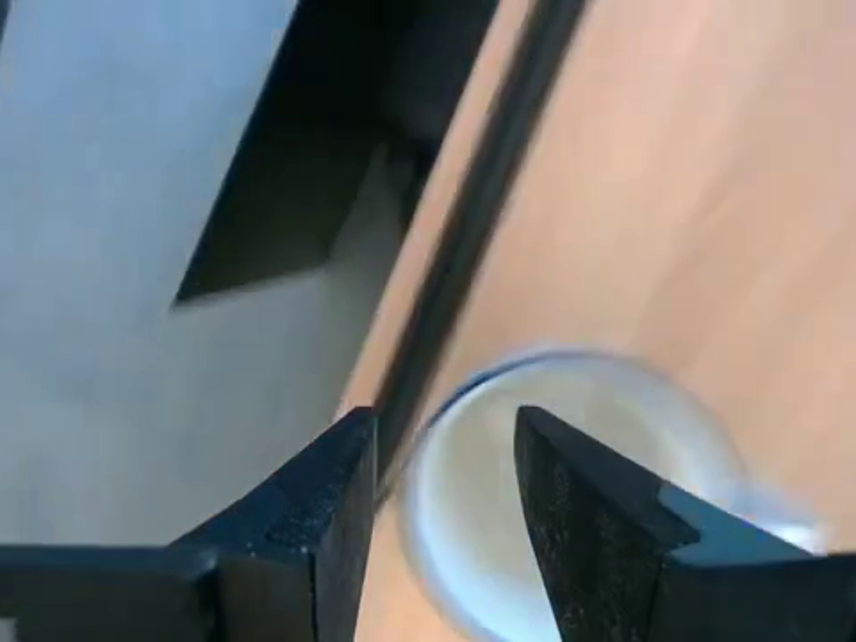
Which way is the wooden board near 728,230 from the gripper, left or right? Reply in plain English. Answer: With respect to the fingers, the wooden board near 728,230 is located on the right.
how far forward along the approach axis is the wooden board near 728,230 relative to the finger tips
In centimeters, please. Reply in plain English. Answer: Counting only the direction the gripper points, the wooden board near 728,230 is ahead of the jaw tips by 14.2 cm.
